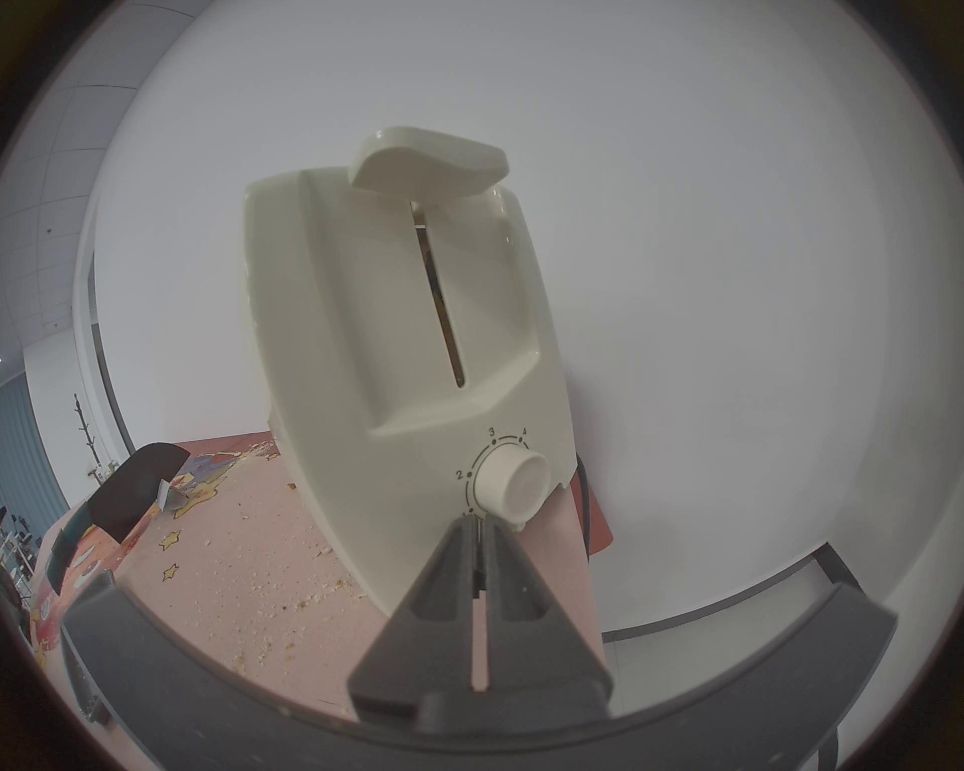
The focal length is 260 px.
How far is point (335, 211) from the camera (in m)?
0.062
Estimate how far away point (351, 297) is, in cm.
6.8
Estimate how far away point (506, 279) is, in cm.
10.5
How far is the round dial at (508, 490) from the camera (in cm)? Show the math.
True span ~ 2.5 cm
Endpoints: (497, 514), (528, 449)
Span in pixels = sqrt((528 - 497)**2 + (514 - 449)**2) = 72 px
Distance from the camera = focal length * true span / span in pixels = 260 * 2.5 / 72 = 9.0 cm
